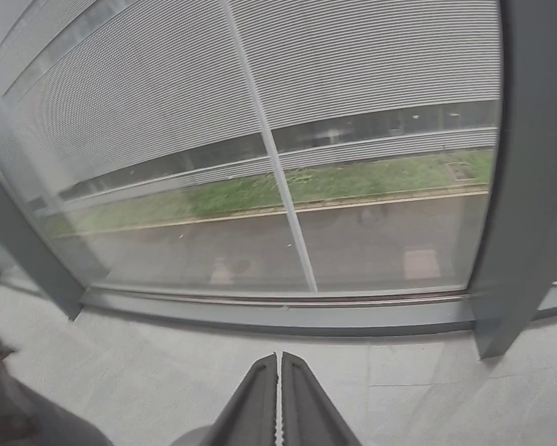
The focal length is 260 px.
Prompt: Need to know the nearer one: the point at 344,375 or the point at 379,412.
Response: point at 379,412

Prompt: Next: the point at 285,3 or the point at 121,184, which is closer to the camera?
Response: point at 285,3

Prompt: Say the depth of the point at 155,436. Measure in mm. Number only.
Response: 520

